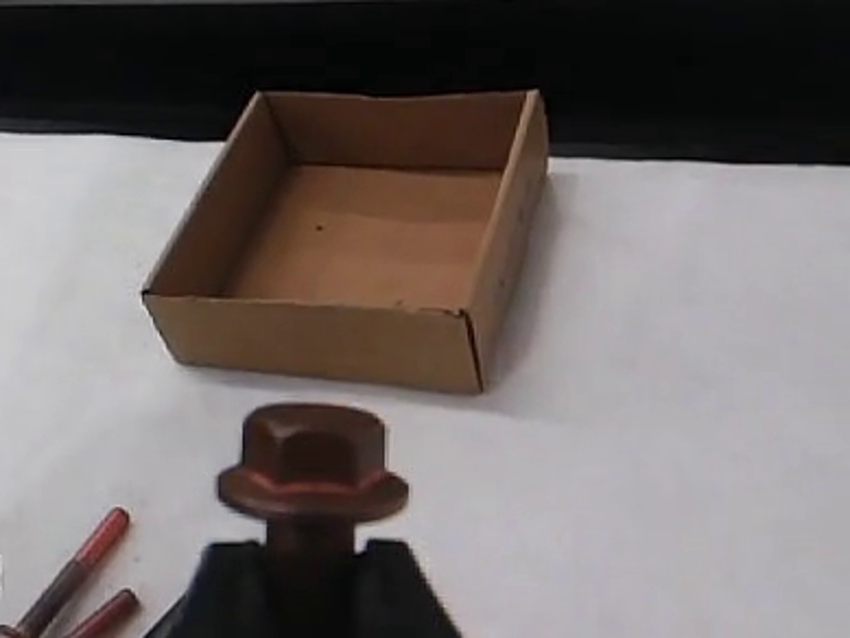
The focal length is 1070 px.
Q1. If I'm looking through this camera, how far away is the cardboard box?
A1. It's 52.1 cm away.

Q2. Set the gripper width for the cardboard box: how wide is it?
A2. About 15.6 cm.

